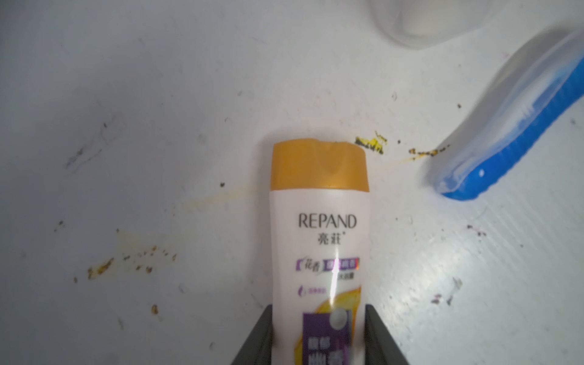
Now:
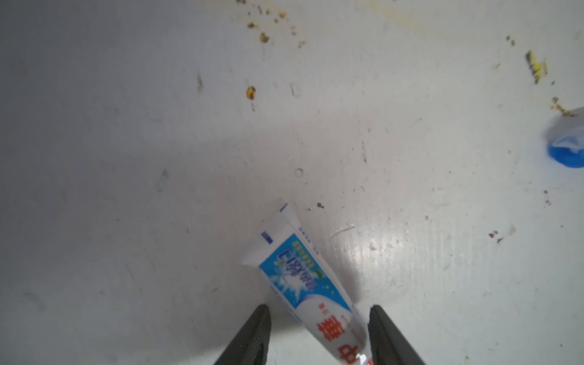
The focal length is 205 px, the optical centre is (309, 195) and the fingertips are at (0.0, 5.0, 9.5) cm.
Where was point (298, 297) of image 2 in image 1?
out of view
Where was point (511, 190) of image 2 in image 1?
[424, 248]
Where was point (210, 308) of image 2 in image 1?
out of view
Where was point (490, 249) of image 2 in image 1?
[443, 316]
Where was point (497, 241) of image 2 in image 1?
[447, 303]
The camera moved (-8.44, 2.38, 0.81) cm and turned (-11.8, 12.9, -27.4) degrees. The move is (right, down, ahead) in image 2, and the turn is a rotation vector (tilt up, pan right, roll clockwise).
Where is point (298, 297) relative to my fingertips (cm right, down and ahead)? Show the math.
Match in image 1: out of view, so can't triangulate
Depth by eye ≈ 8.7 cm
Right of the camera ≈ -0.5 cm
Down from the camera ≈ 4.1 cm
From the fingertips = (right, down, depth) - fingertips = (-0.5, 4.1, 8.7) - (0.0, 5.0, 9.5) = (-0.5, -0.9, -0.8) cm
Between the fingers? maybe
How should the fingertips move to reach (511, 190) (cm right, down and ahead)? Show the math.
Match in image 1: (424, 248)
Lens distortion: small
Corrected for the turn = (424, 248) rotated by (11.8, -12.9, 27.4) degrees = (344, 234)
Shift in x = 344 - 511 = -167 px
Pixels from centre = 344 - 309 = 35 px
Depth = (focal length × move right - pixels from centre × move ahead) / shift = (205 × (-8.44) - 35 × 0.81) / (-167) = (-1730.2 - 28.35) / (-167) = -1758.55 / (-167) = 10.5 cm
Right of the camera = (x - centre x) × depth / focal length = (511 - 309) × 10.5 / 205 = 10.3 cm
Down from the camera = (y - centre y) × depth / focal length = (190 - 195) × 10.5 / 205 = -0.3 cm
From the fingertips = (right, down, depth) - fingertips = (10.3, -0.3, 10.5) - (0.0, 5.0, 9.5) = (10.3, -5.3, 1.0) cm
Between the fingers? no
